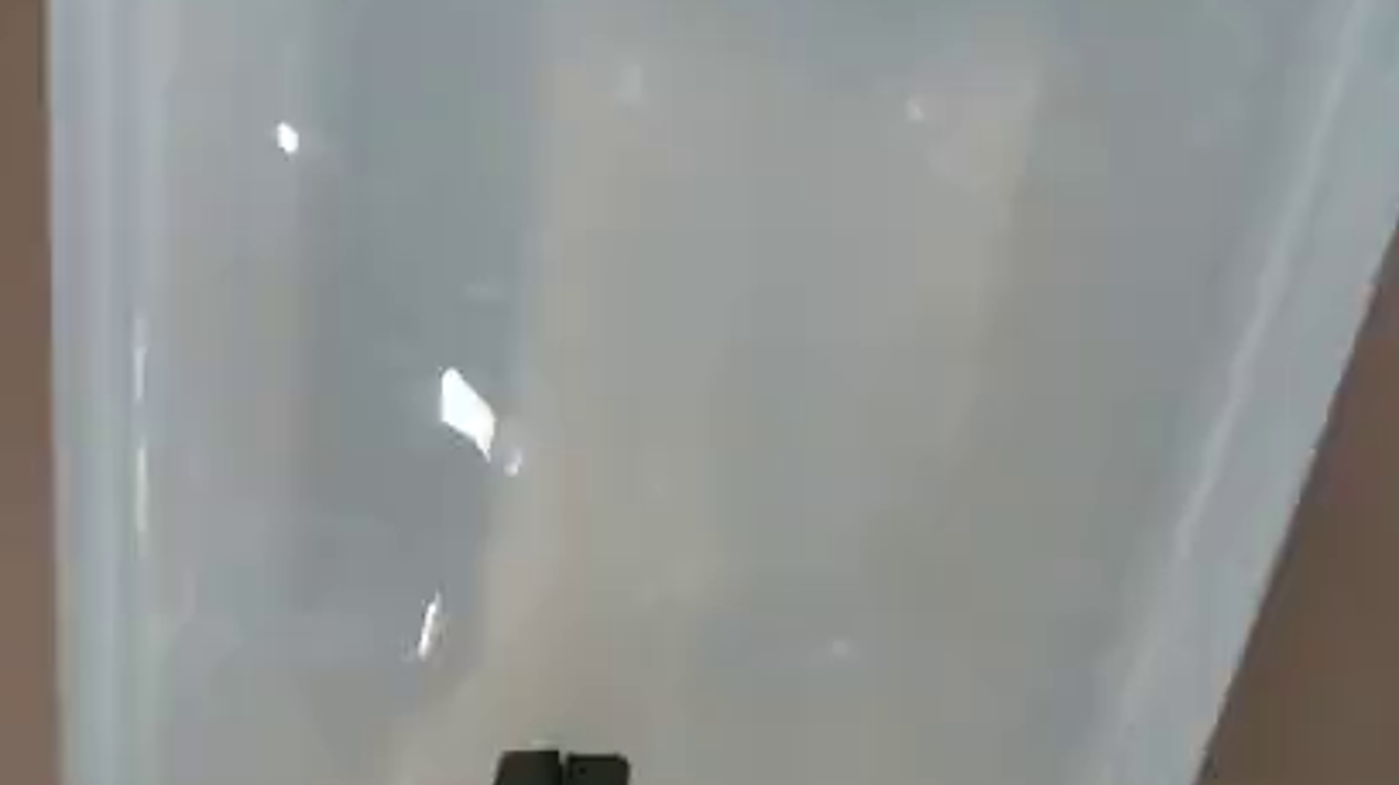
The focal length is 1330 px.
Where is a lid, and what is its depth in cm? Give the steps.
Pixel: (711, 203)
Edge pixels: (53, 277), (1373, 277)
Apparent size = 1373 - 53 = 1320 px
True size ≈ 27.5 cm
Depth = focal length × true size / apparent size = 1330 × 27.5 / 1320 = 27.7 cm
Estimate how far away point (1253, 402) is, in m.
0.276
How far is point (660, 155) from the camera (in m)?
0.255
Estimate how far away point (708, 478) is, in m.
0.278
